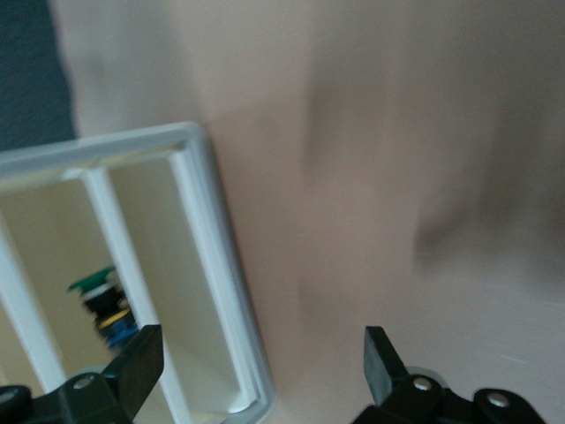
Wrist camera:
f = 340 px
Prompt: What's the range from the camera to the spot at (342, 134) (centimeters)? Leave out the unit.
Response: 18

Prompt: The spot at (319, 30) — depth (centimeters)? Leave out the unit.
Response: 18

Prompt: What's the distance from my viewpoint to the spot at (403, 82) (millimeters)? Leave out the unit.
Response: 150

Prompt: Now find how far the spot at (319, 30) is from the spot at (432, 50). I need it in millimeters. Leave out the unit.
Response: 63

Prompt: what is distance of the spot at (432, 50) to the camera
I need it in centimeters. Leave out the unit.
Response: 14

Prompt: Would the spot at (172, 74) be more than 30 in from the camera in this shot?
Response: no

